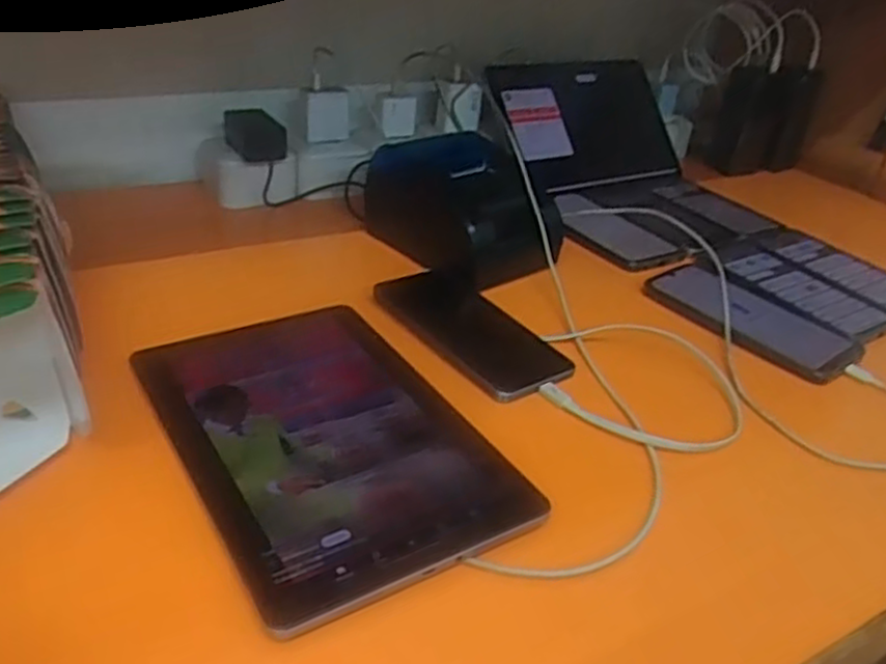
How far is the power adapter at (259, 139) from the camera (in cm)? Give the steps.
Endpoints: (223, 135), (287, 135)
Physical size ≈ 6.2 cm
Size in pixels = 287 − 223 = 64 px
Focal length ≈ 760 px
Depth = focal length × physical size / size in pixels = 760 × 6.2 / 64 = 73.6 cm
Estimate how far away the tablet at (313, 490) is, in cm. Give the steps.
Endpoints: (270, 320), (406, 587)
Physical size ≈ 18.4 cm
Size in pixels = √((406 − 270)² + (587 − 320)²) = 300 px
Depth = focal length × physical size / size in pixels = 760 × 18.4 / 300 = 46.6 cm
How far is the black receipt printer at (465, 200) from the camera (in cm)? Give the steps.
Endpoints: (362, 211), (534, 213)
Physical size ≈ 15.7 cm
Size in pixels = √((534 − 362)² + (213 − 211)²) = 172 px
Depth = focal length × physical size / size in pixels = 760 × 15.7 / 172 = 69.4 cm
